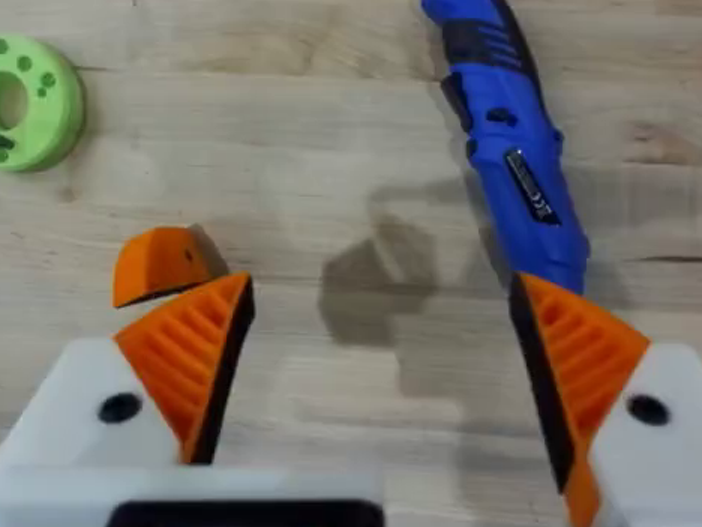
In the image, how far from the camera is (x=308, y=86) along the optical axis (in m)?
0.362

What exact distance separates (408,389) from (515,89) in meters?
0.202

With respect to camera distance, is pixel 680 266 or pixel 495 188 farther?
pixel 680 266

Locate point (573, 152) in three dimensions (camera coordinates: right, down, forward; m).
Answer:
(0.143, -0.071, 0.345)

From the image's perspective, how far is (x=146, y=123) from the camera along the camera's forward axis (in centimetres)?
37.7

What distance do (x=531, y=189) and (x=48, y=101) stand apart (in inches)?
12.20

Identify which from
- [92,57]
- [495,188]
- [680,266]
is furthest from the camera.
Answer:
[92,57]

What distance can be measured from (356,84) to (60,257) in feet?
0.775

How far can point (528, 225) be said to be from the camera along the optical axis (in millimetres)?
309

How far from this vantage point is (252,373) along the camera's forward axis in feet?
1.248

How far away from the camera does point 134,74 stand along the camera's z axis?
376 mm

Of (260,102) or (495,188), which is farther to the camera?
(260,102)

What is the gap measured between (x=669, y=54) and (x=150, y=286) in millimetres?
340

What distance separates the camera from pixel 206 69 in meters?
0.370

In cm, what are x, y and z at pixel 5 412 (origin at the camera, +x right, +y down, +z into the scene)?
(-24.6, 10.6, 40.4)

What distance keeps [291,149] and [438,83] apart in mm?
106

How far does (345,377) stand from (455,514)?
0.390ft

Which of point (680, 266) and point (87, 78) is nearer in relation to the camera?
point (680, 266)

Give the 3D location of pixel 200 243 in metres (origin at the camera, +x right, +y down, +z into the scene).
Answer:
(-0.102, -0.013, 0.379)

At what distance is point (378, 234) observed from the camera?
1.193 ft

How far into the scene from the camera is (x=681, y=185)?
0.338 meters

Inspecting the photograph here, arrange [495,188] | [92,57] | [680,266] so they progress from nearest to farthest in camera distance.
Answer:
[495,188], [680,266], [92,57]

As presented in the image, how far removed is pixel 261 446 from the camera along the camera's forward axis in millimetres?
384
